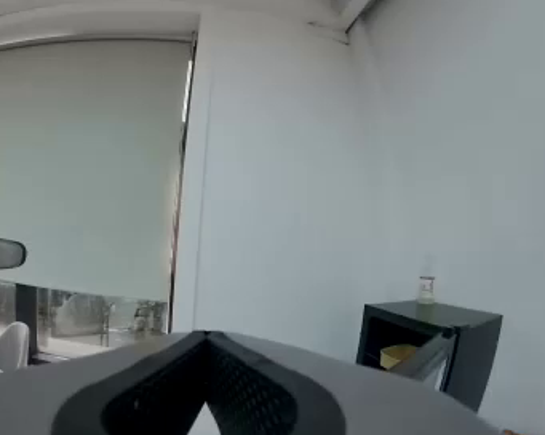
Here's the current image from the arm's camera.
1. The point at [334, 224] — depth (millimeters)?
1310 millimeters
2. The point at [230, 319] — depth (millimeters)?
1065 millimeters
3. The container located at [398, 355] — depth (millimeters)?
795 millimeters
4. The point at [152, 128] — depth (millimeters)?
1149 millimeters
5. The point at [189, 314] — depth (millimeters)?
986 millimeters
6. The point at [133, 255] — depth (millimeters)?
1044 millimeters
